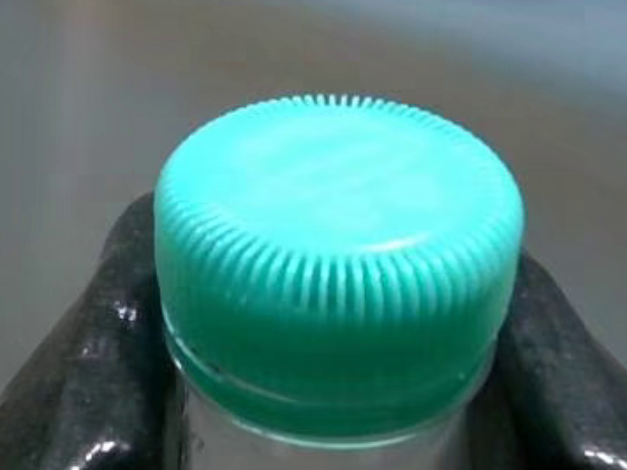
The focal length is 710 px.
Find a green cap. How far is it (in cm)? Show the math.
Pixel: (339, 233)
Endpoints: (157, 268), (515, 268)
Apparent span = 515 - 157 = 358 px
Physical span ~ 3.2 cm
Distance from the camera = focal length * physical span / apparent span = 710 * 3.2 / 358 = 6.3 cm
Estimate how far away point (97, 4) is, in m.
0.216
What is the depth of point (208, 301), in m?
0.060
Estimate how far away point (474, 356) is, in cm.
6.3
